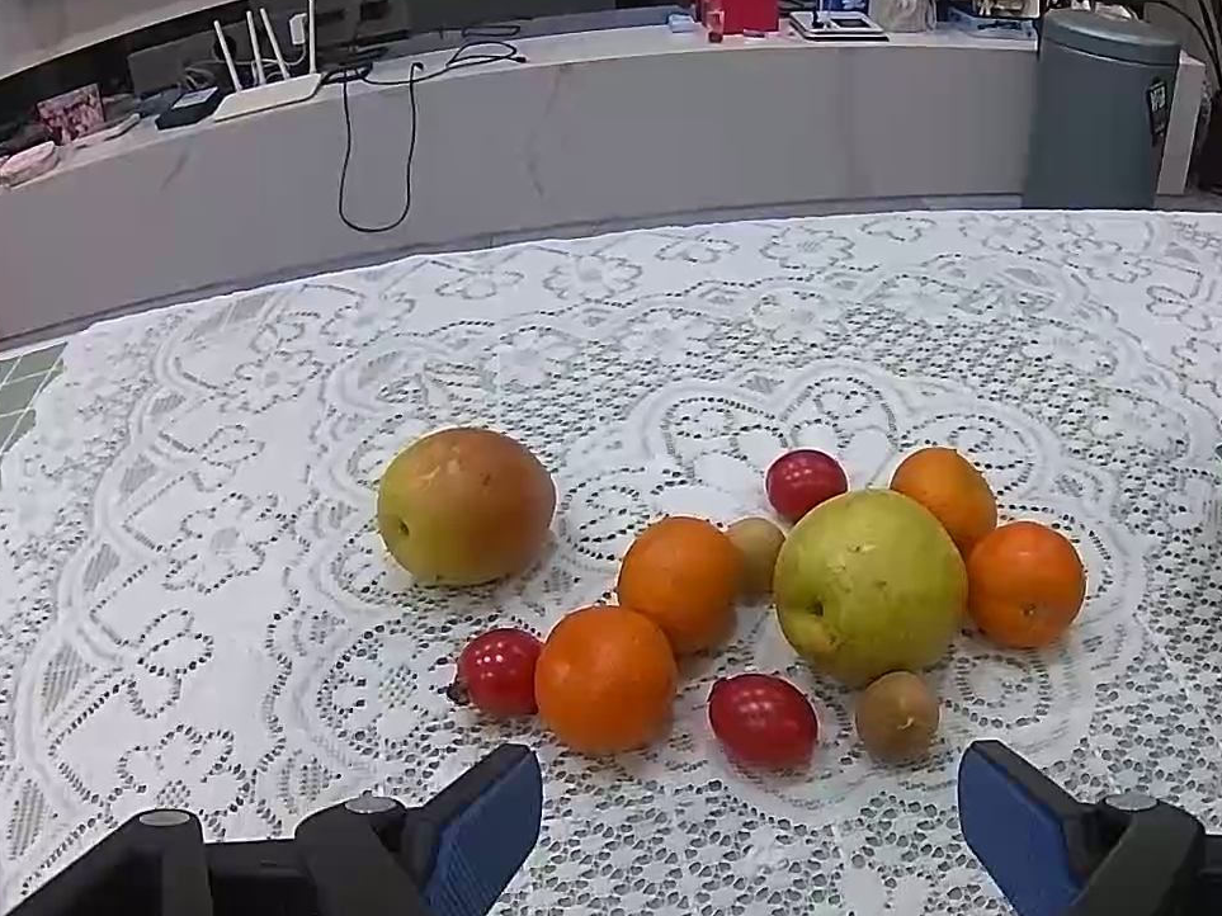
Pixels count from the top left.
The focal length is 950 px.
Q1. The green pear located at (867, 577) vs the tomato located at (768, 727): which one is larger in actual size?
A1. green pear

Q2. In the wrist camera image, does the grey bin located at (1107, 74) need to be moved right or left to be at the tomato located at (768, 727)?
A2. left

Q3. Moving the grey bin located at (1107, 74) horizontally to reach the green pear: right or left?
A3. left

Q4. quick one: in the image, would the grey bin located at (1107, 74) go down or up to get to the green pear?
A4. down

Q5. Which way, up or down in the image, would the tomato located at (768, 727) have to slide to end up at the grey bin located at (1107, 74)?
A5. up

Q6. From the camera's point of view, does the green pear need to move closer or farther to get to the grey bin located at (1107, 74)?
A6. farther

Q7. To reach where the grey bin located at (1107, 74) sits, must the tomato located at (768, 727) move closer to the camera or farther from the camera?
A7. farther

